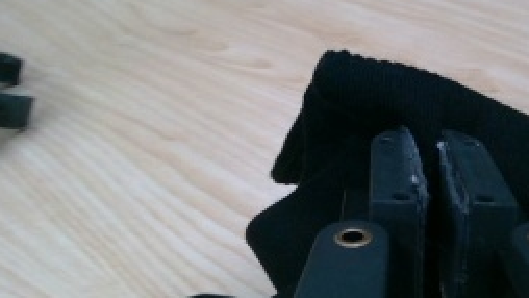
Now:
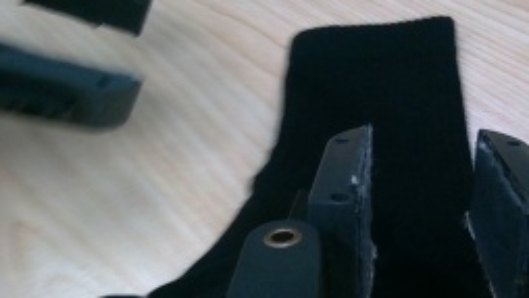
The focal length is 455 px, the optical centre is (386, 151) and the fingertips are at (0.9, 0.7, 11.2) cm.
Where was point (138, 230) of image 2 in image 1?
[52, 264]
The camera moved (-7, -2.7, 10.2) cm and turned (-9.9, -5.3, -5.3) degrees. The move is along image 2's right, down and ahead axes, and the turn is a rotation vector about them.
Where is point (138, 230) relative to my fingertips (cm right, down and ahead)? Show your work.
Match in image 1: (52, 264)
Lens distortion: small
Corrected for the turn = (52, 264) rotated by (9.9, 5.3, 5.3) degrees = (114, 152)
Parallax in y = 152 - 230 = -78 px
Pixels from centre = 152 - 151 = 1 px
Depth = (focal length · move down - pixels from centre · move ahead) / parallax = (455 · (-2.7) - 1 · 10.2) / (-78) = (-1228.5 - 10.2) / (-78) = -1238.7 / (-78) = 15.9 cm
Right of the camera = (x - centre x) · depth / focal length = (138 - 386) · 15.9 / 455 = -8.7 cm
Down from the camera = (y - centre y) · depth / focal length = (230 - 151) · 15.9 / 455 = 2.8 cm
Offset = (right, down, depth) - fingertips = (-8.7, 2.8, 15.9) - (0.9, 0.7, 11.2) = (-9.6, 2.1, 4.7) cm
Is that point where the fingertips would close? no
